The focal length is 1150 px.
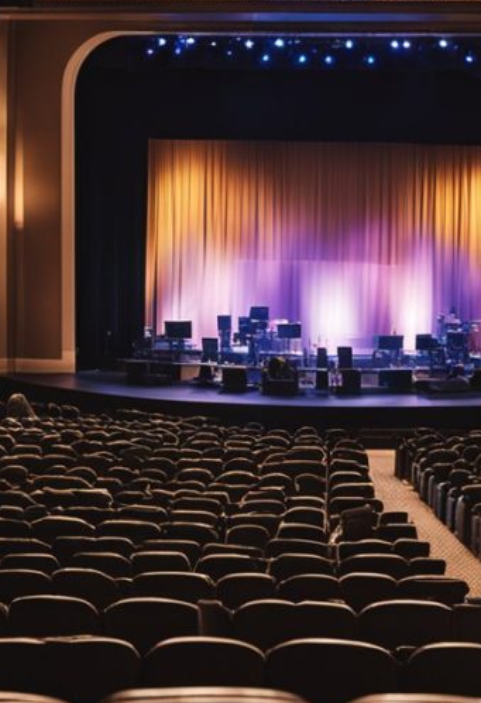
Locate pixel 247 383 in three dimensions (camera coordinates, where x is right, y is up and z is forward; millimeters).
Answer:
(124, -524, 19149)

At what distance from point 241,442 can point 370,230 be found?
12.5 m

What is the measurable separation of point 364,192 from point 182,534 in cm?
1776

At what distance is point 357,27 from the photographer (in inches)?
749

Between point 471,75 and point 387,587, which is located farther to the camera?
point 471,75

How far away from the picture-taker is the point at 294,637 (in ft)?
16.2

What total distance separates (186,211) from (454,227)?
19.1ft

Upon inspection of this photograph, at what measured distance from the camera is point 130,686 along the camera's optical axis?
3911 millimetres

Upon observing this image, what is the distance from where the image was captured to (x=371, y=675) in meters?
3.86

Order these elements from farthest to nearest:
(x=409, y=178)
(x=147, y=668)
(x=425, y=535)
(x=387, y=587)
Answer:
(x=409, y=178), (x=425, y=535), (x=387, y=587), (x=147, y=668)

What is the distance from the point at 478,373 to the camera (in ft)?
62.5

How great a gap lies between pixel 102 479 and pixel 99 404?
785 cm

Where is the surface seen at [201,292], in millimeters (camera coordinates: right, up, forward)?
(-856, 1287, 25119)

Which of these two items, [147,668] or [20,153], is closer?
[147,668]

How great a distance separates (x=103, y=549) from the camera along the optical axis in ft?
23.3

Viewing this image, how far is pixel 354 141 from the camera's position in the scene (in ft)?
75.6

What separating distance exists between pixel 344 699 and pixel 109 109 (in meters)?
19.3

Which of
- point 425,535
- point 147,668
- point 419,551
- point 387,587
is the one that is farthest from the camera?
point 425,535

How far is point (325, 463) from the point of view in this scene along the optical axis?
12.0 meters

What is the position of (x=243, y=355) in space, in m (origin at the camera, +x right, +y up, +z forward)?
(0.06, -0.06, 21.61)

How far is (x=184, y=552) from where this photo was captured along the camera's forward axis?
7.17 metres

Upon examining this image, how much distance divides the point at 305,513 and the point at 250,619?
367 cm

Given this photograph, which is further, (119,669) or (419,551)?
(419,551)
